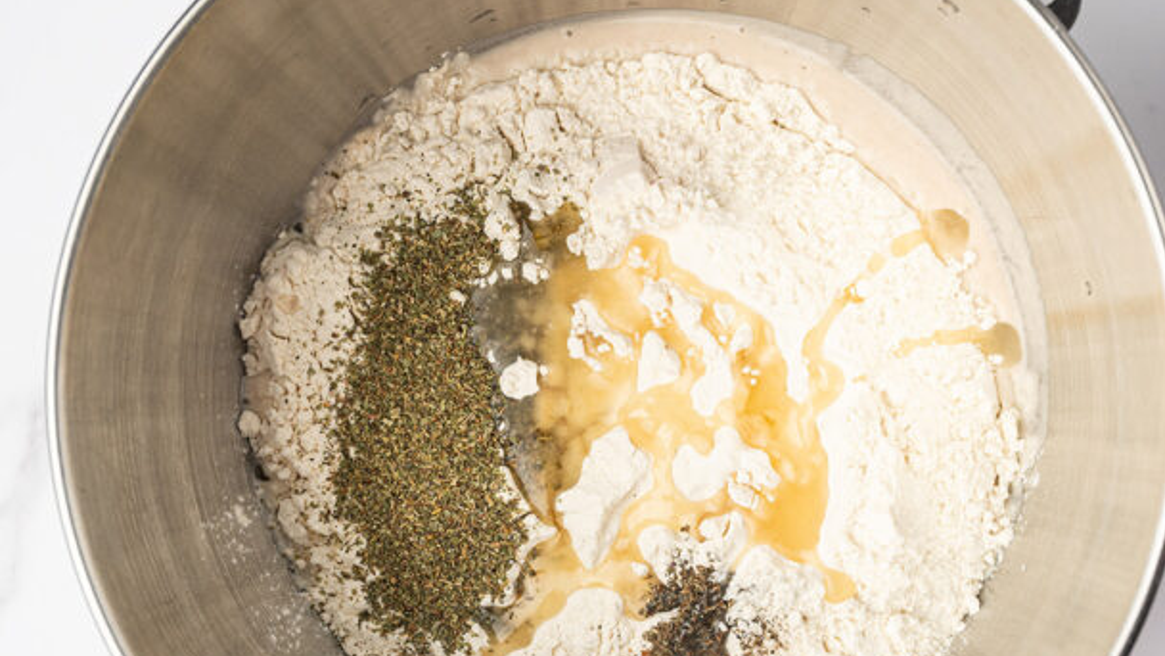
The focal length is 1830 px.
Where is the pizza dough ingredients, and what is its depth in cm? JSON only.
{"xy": [648, 411], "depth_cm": 43.4}
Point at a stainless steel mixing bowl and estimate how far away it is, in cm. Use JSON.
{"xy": [255, 177], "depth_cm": 41.7}
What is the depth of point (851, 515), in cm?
42.6
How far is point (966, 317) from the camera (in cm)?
43.2
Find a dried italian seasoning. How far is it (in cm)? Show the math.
Location: (426, 436)
Edges: (414, 215), (430, 653)
Size in pixels = sqrt((430 - 414)^2 + (653 - 215)^2) = 438 px
Real size ≈ 10.2 cm
Distance from the camera = focal length * real size / size in pixels = 1830 * 10.2 / 438 = 42.6 cm
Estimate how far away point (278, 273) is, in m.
0.425
